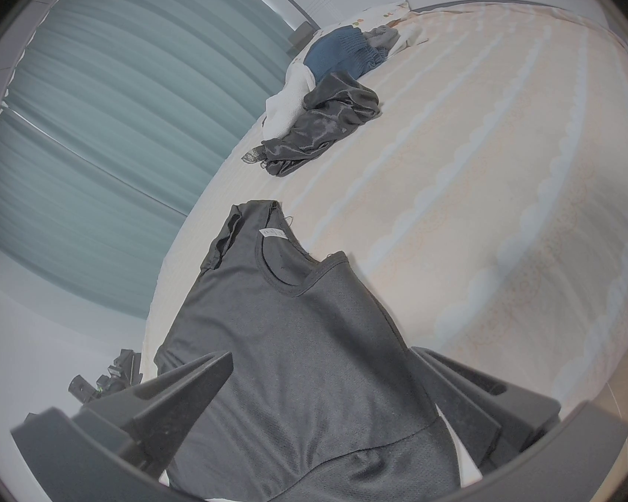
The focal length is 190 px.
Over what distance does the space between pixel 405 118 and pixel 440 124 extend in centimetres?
5.2

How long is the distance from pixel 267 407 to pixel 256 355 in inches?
2.17

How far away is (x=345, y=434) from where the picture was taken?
95 millimetres

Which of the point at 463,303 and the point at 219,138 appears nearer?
the point at 463,303

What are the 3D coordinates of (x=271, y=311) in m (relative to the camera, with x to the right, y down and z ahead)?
(-0.046, 0.065, 0.199)

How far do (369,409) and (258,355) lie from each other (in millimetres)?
127

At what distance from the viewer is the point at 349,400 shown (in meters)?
0.107

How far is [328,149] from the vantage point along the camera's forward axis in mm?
271

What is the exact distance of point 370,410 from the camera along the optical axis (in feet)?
0.312

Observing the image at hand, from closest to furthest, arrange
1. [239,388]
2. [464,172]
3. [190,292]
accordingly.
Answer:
[464,172], [239,388], [190,292]

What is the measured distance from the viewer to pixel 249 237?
0.301 m

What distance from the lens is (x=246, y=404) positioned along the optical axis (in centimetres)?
15.7

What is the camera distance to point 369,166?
198mm

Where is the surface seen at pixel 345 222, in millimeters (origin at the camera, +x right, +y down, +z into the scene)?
(31, -29, 188)

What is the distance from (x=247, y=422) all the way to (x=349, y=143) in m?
0.353

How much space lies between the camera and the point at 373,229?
16.2 centimetres

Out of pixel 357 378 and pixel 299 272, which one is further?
pixel 299 272

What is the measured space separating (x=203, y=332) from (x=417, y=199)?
0.362 meters

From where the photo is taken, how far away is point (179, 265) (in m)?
0.684

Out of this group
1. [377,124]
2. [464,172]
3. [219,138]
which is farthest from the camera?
[219,138]

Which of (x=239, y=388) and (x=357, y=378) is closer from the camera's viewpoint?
(x=357, y=378)

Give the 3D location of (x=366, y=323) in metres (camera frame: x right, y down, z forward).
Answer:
(0.036, 0.050, 0.123)

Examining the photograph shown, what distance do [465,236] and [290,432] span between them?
0.648ft
